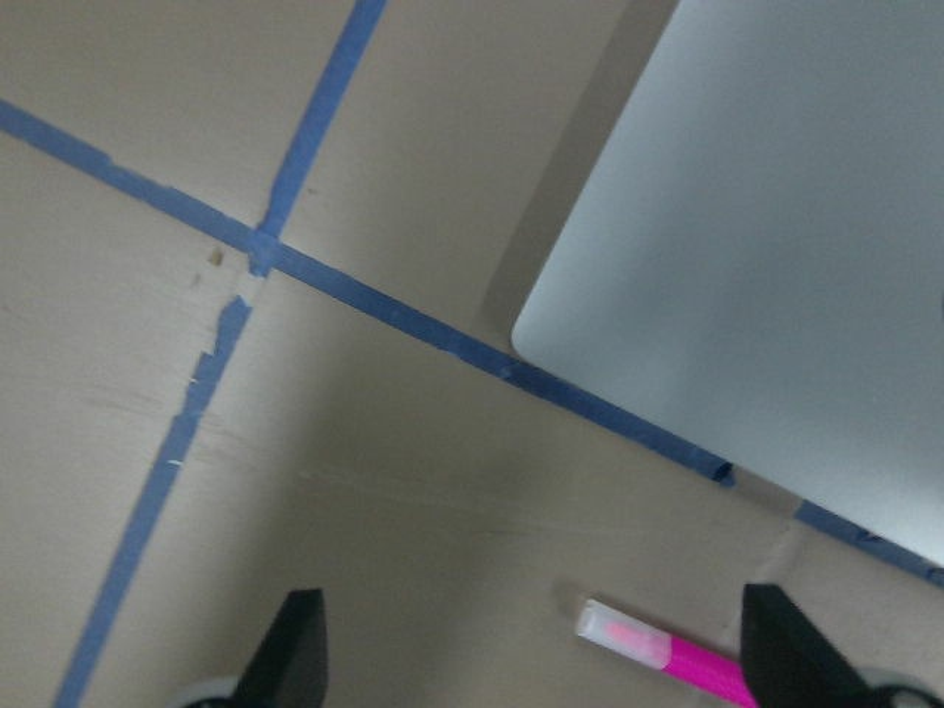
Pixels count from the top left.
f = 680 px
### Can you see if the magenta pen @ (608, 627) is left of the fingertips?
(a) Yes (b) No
b

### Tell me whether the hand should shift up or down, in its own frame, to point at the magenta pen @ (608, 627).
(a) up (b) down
b

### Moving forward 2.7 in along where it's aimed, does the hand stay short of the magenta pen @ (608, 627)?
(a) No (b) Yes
b

